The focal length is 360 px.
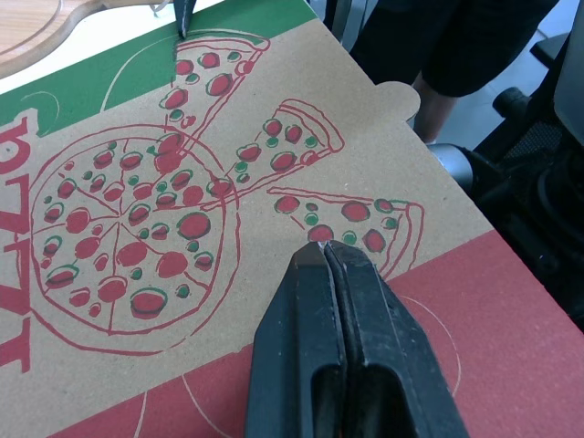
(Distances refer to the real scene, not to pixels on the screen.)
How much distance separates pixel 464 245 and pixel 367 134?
0.051m

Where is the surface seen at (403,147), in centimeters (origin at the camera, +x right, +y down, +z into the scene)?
(3.7, -2.4, 12.2)

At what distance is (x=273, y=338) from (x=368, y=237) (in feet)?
0.177

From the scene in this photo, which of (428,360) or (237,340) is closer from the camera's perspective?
(428,360)

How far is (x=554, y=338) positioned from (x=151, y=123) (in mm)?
155

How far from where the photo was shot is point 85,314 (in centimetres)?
11.0

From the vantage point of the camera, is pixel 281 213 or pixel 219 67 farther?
pixel 219 67

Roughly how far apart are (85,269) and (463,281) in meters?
0.118

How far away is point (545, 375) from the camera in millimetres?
81

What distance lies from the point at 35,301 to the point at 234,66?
11.9 centimetres

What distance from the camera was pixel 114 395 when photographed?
0.096 meters

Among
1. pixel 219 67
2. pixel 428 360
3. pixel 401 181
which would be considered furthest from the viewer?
pixel 219 67

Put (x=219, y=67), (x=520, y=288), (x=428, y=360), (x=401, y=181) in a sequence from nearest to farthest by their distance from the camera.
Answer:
(x=428, y=360) → (x=520, y=288) → (x=401, y=181) → (x=219, y=67)

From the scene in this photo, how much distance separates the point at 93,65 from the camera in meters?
0.177

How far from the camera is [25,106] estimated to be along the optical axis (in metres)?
0.171

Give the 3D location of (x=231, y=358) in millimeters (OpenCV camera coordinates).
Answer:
(-17, 37, 96)

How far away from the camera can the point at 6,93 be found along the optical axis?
17.8 cm

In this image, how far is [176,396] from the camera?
93 mm

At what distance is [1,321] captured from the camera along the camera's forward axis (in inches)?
4.49

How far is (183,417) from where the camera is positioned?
0.293ft

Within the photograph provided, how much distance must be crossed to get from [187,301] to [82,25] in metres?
0.180

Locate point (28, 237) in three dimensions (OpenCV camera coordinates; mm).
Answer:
(-98, 7, 131)

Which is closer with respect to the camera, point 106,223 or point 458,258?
point 458,258
